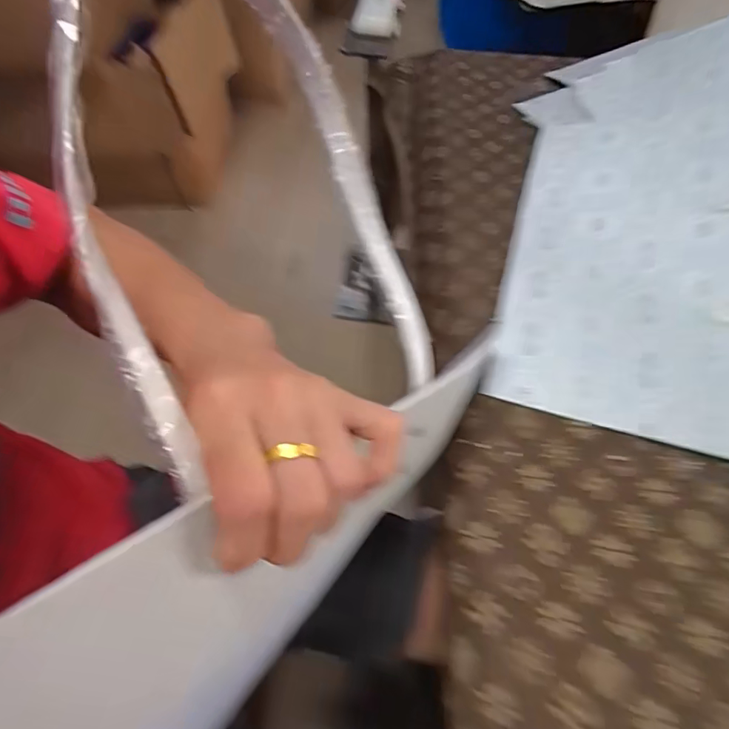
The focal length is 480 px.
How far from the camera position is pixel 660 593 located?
1.075ft

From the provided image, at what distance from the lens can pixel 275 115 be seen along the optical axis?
5.765 ft

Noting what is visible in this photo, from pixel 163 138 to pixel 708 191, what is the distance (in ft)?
4.805

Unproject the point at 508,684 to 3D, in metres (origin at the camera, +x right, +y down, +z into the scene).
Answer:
(0.088, 0.191, 0.299)

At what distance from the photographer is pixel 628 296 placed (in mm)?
462

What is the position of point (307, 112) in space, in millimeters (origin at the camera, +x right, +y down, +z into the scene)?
(-204, -919, 1709)

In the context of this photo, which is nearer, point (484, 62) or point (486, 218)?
point (486, 218)

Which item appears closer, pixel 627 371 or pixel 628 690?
pixel 628 690

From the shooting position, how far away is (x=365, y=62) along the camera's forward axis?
0.793 meters

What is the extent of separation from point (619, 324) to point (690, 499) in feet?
0.536

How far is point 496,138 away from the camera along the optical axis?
2.012 feet

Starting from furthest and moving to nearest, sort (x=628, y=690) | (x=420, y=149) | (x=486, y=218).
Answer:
(x=420, y=149), (x=486, y=218), (x=628, y=690)

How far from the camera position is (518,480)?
0.368 m

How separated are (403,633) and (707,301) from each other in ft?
1.345

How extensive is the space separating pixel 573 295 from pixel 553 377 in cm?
10.1

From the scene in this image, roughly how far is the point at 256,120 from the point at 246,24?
1.149ft

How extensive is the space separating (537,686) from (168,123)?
5.213ft

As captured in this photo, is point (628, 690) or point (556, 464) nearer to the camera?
point (628, 690)

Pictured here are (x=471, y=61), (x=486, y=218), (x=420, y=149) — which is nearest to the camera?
(x=486, y=218)

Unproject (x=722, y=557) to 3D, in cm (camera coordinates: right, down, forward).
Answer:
(25.3, 13.5, 34.0)

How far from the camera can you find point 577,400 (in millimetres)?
405

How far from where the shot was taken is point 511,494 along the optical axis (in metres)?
0.362

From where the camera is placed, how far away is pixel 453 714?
313 mm
